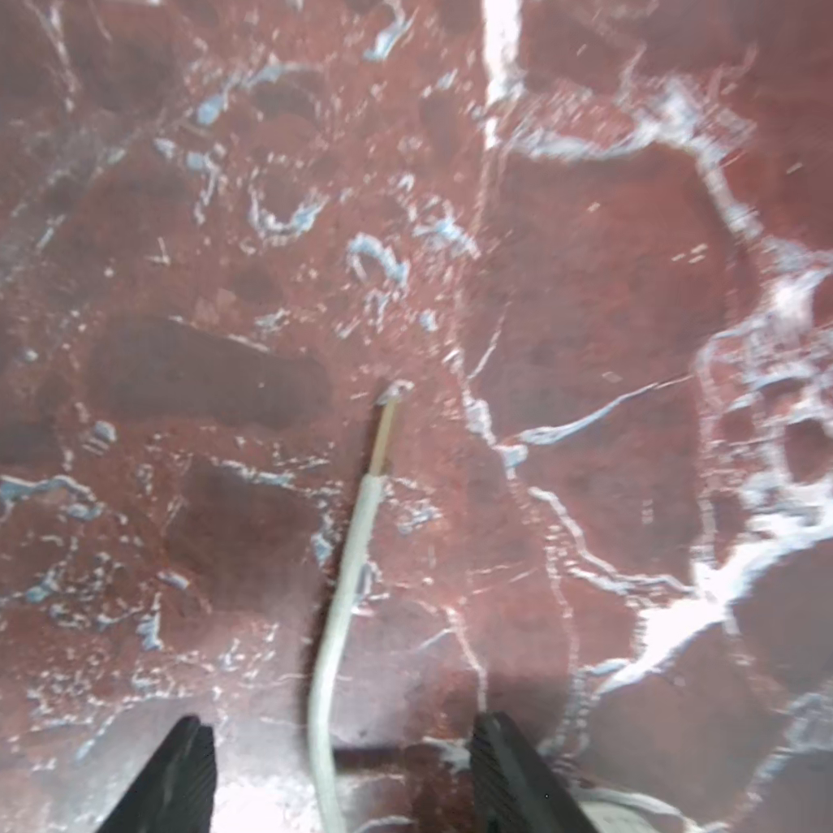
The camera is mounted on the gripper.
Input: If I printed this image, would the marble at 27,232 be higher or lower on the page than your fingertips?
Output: Higher.
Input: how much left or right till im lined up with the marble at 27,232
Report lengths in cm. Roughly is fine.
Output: 7 centimetres to the left.
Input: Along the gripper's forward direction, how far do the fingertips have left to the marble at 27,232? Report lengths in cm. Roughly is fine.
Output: 6 centimetres.
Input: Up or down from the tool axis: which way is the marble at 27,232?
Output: Up.
